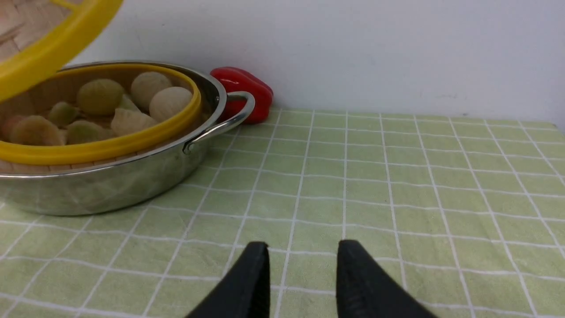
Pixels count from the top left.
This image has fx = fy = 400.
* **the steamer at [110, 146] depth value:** 349 millimeters
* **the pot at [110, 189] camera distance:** 362 millimeters
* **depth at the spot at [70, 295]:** 307 millimeters
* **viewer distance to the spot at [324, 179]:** 440 millimeters
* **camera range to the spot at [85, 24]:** 274 millimeters
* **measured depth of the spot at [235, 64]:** 562 millimeters
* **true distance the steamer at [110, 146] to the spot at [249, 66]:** 265 millimeters
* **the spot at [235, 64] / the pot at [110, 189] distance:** 272 millimeters
